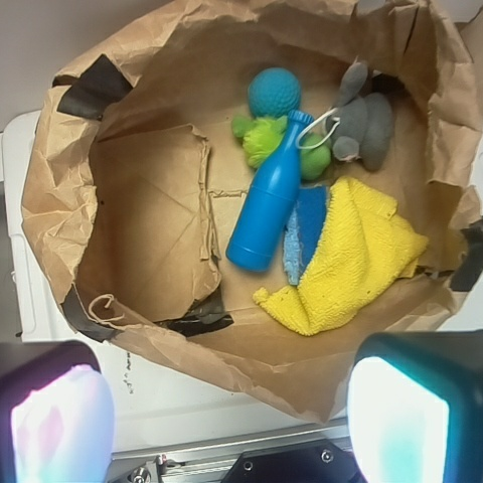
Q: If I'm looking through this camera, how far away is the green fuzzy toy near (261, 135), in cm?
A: 23.6 cm
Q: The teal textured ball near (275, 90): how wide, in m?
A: 0.039 m
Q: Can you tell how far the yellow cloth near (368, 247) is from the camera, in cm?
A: 23.4 cm
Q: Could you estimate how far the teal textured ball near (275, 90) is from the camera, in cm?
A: 23.8 cm
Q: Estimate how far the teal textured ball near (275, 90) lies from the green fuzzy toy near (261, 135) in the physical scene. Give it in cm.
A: 3.6 cm
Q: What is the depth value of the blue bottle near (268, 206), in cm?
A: 22.3 cm
